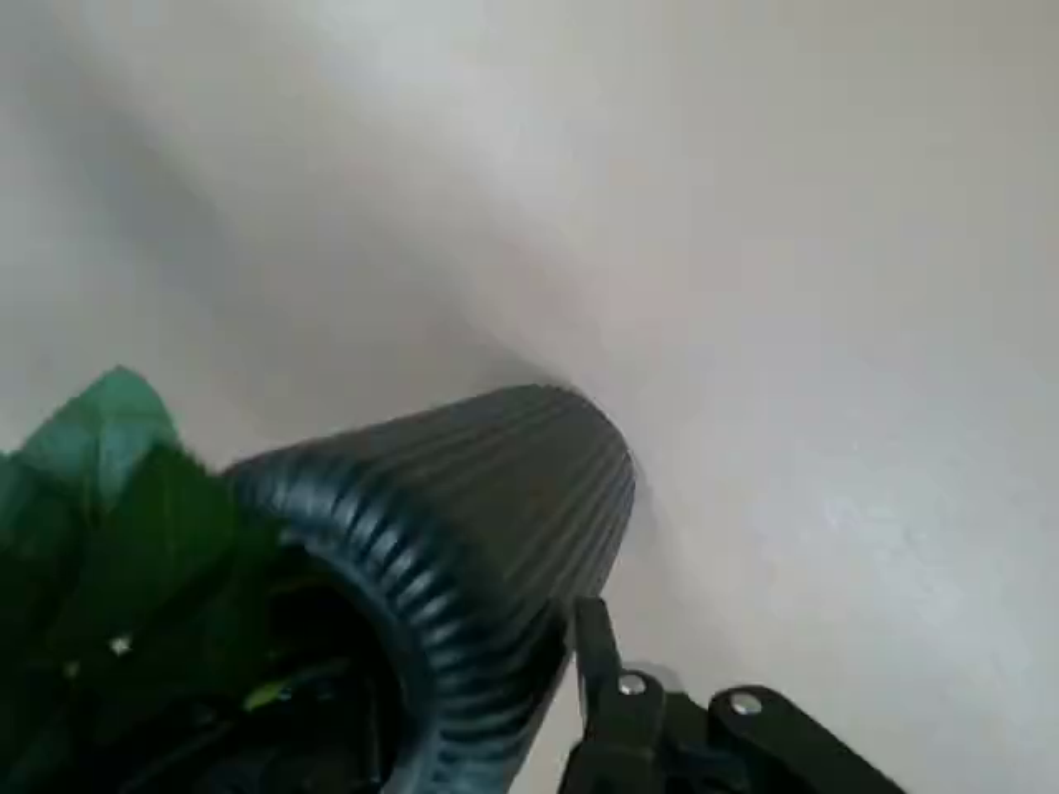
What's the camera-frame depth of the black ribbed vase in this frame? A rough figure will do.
Estimated at 124 millimetres.

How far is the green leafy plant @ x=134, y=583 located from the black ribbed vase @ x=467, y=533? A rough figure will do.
I'd say 56 millimetres.

